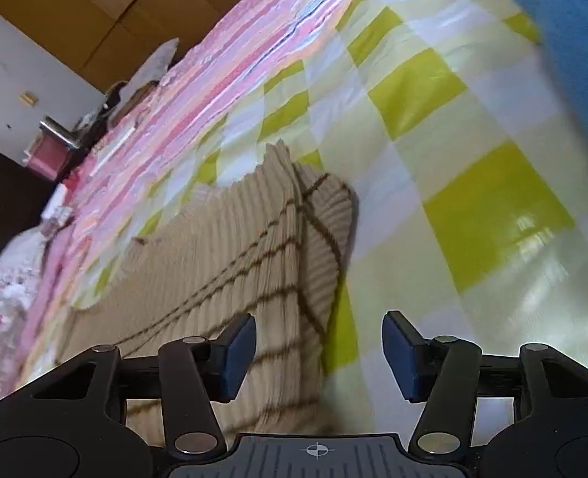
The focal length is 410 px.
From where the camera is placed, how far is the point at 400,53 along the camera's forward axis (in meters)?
0.270

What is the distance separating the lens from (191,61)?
0.953m

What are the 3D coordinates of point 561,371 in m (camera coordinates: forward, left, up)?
(0.070, -0.055, -0.028)

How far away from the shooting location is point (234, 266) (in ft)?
0.827

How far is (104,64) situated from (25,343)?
74.05 inches

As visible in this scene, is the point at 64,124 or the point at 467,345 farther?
the point at 64,124

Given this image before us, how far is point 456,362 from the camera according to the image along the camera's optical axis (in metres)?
0.081

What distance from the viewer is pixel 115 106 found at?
154.9 cm

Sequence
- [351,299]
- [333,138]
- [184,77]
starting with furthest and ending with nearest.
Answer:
1. [184,77]
2. [333,138]
3. [351,299]

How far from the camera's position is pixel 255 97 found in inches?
18.21

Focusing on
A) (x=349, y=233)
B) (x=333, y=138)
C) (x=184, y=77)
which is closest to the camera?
(x=349, y=233)

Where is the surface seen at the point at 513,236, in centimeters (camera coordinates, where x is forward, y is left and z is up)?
(15.2, -8.9, 0.0)

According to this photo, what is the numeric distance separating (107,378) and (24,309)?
0.959 meters

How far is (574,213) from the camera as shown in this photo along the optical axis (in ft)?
0.449

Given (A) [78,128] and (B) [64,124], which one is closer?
(A) [78,128]

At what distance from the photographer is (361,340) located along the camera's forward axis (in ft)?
0.618

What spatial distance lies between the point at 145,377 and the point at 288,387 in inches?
4.37

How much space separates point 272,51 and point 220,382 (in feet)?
1.719

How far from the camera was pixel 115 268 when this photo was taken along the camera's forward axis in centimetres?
51.0

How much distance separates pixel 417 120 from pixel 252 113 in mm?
246

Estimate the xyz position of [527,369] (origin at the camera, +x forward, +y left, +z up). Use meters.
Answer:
(0.071, -0.047, -0.027)

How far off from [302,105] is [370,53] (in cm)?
8.2

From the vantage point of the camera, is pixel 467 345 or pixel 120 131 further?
pixel 120 131
